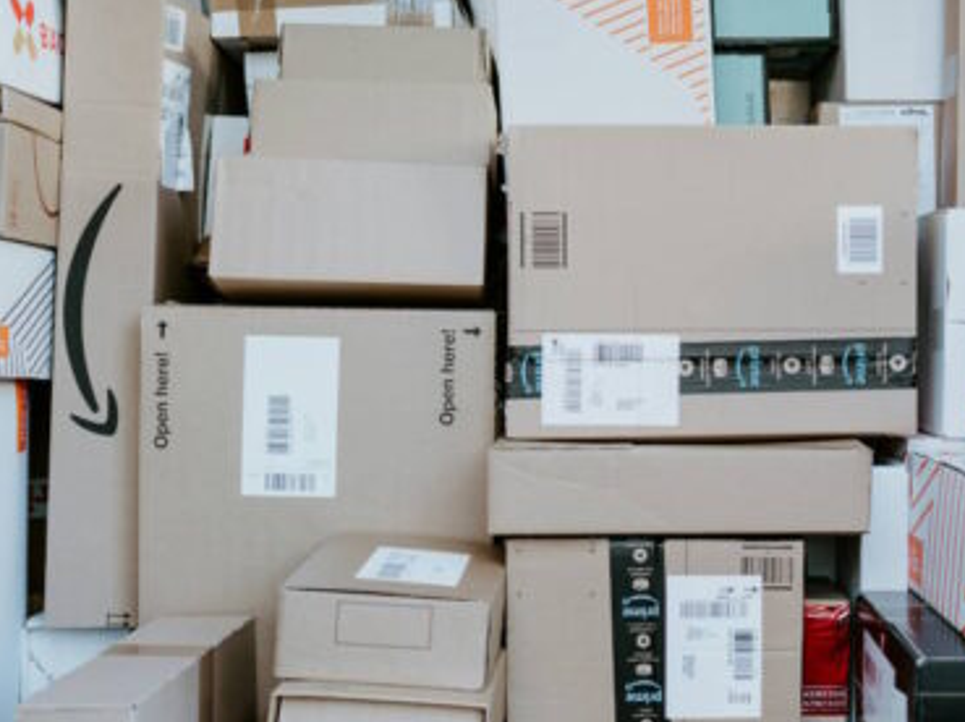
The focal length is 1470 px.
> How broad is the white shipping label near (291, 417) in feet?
0.3
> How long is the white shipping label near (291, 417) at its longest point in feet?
0.5
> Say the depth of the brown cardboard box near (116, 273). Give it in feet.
5.0
